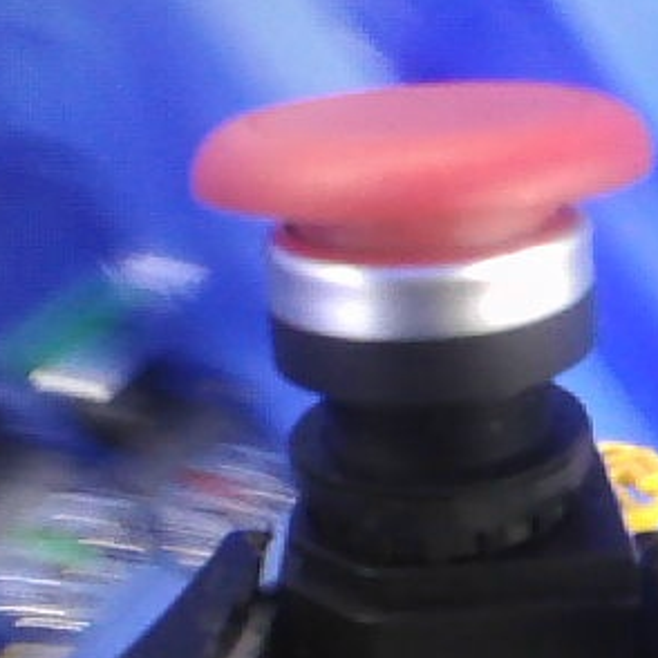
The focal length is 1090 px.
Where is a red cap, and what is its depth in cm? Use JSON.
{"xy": [433, 171], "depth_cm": 8.5}
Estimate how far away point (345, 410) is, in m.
0.10
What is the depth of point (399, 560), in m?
0.10
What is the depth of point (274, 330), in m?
0.10
